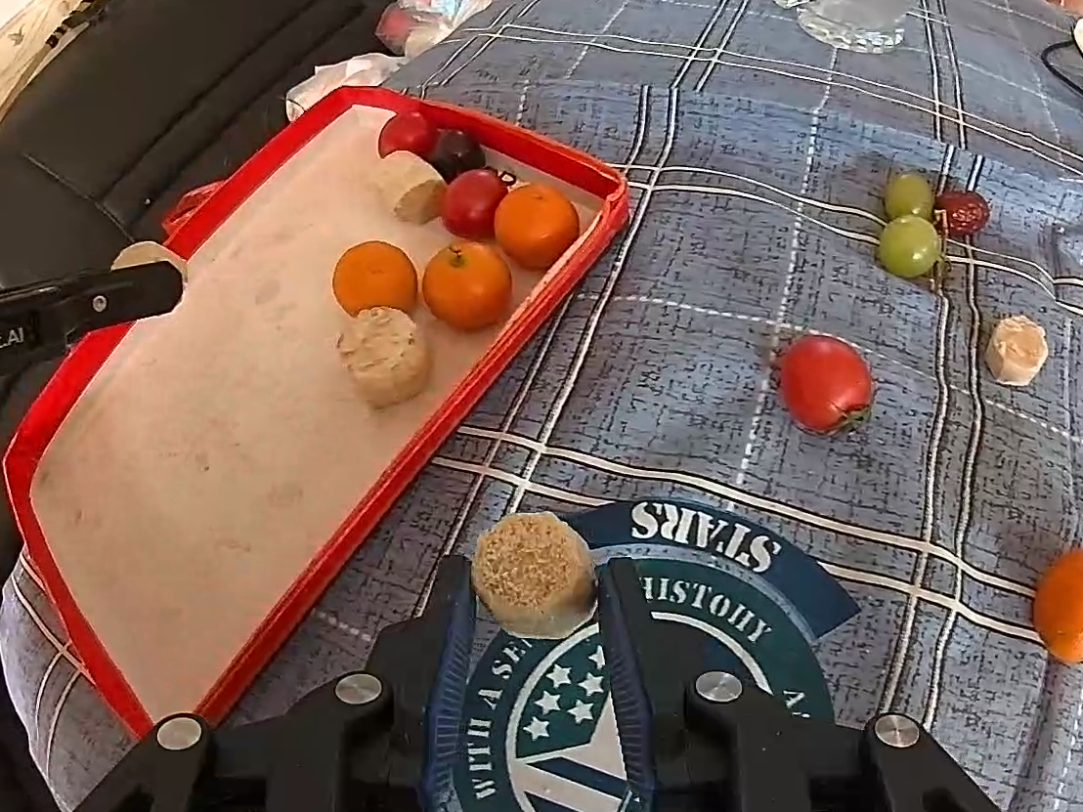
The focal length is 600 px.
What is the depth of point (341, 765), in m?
0.06
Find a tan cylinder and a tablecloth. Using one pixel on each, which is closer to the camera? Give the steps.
Tan cylinder: at (534, 574), depth ≈ 11.3 cm
Tablecloth: at (712, 137), depth ≈ 27.3 cm
Compare the depths: 11.3 < 27.3
Closer: tan cylinder
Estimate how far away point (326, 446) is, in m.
0.23
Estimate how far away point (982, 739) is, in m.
0.13
